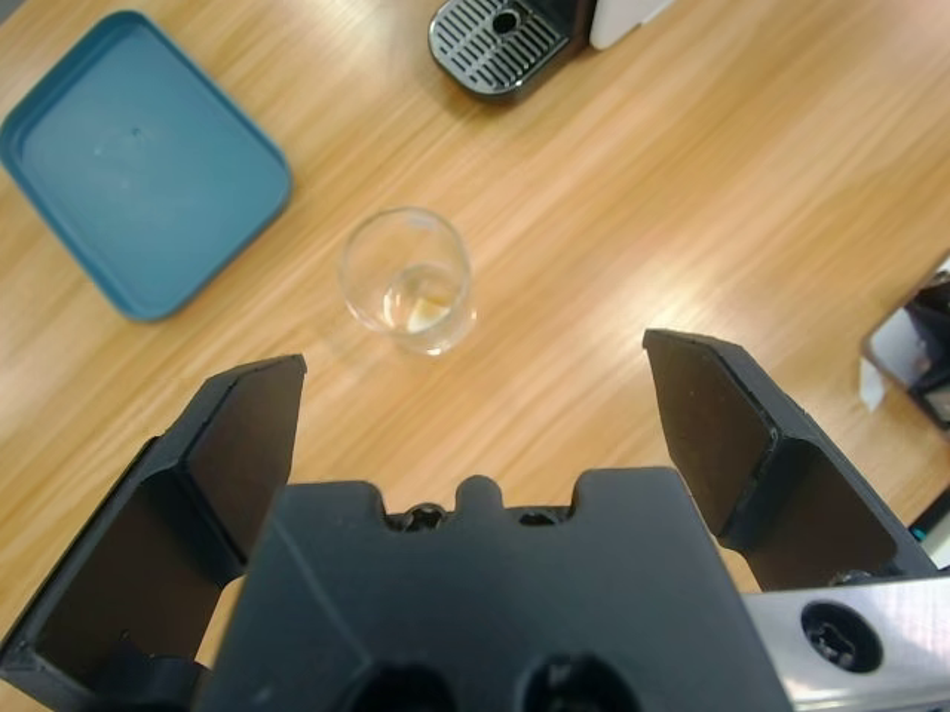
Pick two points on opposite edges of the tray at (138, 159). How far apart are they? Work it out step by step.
Physical size ≈ 16.9 cm
Edges: (63, 242), (218, 88)
Size in the image = √((218 − 63)² + (242 − 88)²) = 218 px
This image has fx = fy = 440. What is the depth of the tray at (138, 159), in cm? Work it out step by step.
Distance from the camera = focal length × physical size / size in the image = 440 × 16.9 / 218 = 34.1 cm
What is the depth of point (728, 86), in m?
0.31
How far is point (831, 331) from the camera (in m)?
0.30
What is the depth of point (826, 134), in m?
0.31
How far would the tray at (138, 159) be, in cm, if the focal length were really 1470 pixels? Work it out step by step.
Distance from the camera = focal length × physical size / size in the image = 1470 × 16.9 / 218 = 114.0 cm
